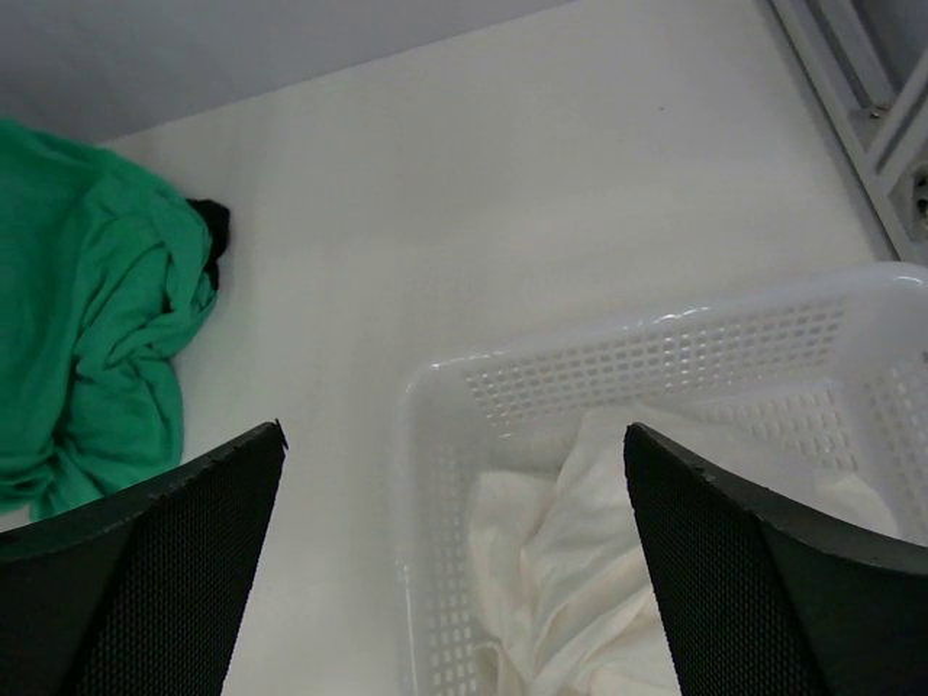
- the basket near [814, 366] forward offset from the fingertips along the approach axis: 16.7 cm
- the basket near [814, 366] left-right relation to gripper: right
